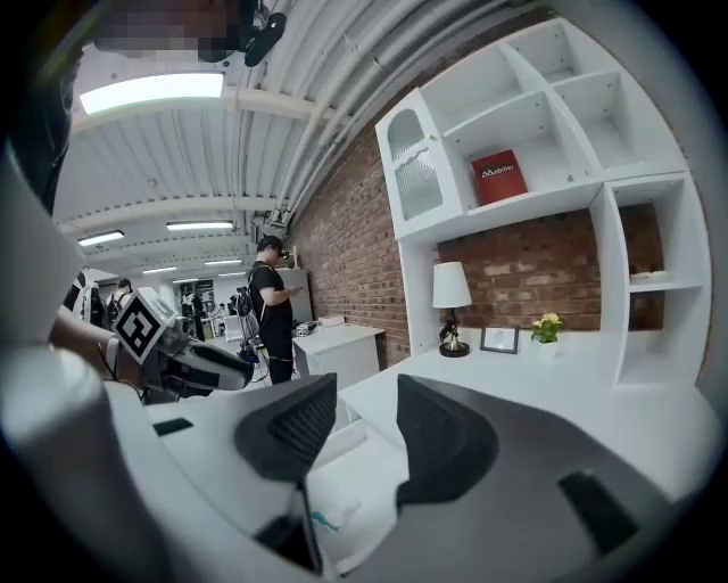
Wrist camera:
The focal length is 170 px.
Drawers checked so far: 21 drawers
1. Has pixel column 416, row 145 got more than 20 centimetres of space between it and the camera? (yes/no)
yes
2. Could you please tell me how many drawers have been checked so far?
So far, 21 drawers have been checked.
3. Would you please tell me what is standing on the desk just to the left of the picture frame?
A table lamp
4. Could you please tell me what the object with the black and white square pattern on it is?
It is a visual marker tag, attached to a piece of equipment.
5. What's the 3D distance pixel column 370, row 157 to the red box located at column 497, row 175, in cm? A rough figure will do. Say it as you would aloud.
one hundred fourteen centimetres
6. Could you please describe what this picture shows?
A wide-angle view past a gripper's two dark jaws shows a white desk with shelves against a brick wall, with people working in a large room behind.
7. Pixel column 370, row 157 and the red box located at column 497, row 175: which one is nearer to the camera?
the red box located at column 497, row 175
